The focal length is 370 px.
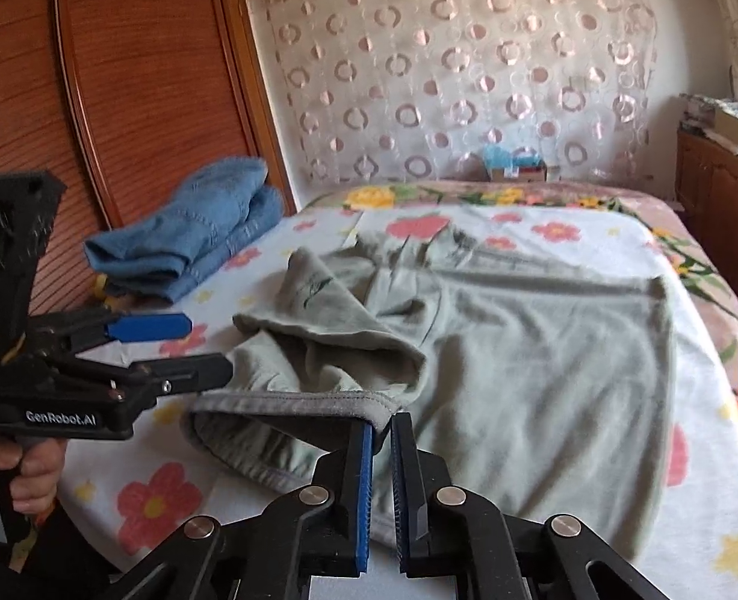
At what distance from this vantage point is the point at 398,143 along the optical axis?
206.7cm

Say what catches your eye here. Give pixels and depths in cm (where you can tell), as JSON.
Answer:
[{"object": "wooden wardrobe", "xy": [81, 69]}, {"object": "grey waistband", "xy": [293, 403], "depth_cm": 13.7}]

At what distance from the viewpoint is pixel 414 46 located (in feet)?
5.640

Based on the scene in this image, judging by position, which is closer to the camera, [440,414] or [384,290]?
[440,414]

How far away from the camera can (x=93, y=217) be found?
78.8 cm

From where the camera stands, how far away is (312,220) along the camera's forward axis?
53.3 cm

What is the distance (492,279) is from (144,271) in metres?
0.361

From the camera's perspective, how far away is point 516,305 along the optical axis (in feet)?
0.873

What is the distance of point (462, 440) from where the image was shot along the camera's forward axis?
177 mm

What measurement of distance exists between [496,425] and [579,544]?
0.128m

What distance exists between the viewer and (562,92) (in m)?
1.568

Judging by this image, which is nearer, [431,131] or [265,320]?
[265,320]

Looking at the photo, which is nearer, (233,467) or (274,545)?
(274,545)

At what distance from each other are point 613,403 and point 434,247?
233 mm

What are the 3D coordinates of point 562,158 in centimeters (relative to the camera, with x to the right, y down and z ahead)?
(103.6, -79.2, 174.5)

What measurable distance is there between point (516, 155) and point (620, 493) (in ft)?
6.676

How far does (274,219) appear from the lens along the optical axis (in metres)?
0.529

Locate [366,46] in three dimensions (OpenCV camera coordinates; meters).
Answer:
(-0.021, -1.462, 1.799)
